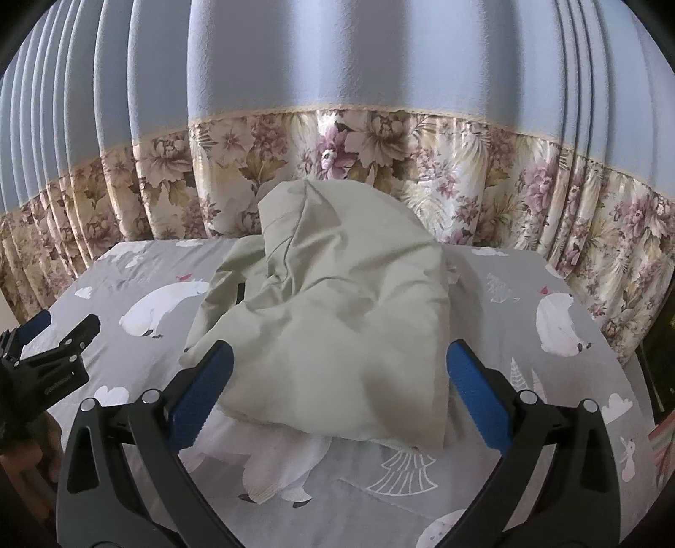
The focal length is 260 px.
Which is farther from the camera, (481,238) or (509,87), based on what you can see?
(481,238)

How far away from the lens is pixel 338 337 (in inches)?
7.56

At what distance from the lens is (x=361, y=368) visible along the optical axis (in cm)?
17.4

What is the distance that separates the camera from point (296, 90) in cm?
40.6

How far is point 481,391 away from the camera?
0.076 meters

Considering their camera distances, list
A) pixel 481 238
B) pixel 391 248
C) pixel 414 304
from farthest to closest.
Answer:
pixel 481 238
pixel 391 248
pixel 414 304

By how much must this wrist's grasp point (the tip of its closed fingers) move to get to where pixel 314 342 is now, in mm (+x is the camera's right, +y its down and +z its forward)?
(-19, 18, 64)

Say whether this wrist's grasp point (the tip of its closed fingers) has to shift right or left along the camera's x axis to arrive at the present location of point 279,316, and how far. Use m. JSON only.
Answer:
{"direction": "left", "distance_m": 0.051}

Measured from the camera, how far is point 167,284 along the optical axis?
36.3 centimetres

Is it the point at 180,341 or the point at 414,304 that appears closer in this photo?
the point at 414,304

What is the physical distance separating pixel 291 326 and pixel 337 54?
1.439ft

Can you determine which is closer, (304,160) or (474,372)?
(474,372)

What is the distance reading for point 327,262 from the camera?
0.252m

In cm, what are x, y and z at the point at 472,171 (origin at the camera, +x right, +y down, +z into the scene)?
(25.0, -18.4, 41.4)

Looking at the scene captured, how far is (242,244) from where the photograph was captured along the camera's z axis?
0.353 metres

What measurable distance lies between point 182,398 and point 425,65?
55.7cm

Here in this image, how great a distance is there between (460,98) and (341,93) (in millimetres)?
215

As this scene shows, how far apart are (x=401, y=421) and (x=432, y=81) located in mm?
521

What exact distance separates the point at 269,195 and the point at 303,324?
6.64 inches

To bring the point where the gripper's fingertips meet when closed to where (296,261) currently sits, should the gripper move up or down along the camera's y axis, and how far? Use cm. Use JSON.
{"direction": "up", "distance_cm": 4.6}

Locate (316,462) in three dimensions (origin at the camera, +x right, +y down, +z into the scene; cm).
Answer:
(-1.8, 15.1, 16.3)

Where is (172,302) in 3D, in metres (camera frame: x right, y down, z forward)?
(-0.244, 0.047, 0.325)

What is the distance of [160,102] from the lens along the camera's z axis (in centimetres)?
37.3

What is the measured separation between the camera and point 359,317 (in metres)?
0.211

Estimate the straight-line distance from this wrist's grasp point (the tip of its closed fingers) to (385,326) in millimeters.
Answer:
81

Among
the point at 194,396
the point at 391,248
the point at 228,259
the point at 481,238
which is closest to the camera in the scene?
the point at 194,396

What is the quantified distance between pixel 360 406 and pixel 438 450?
0.266 feet
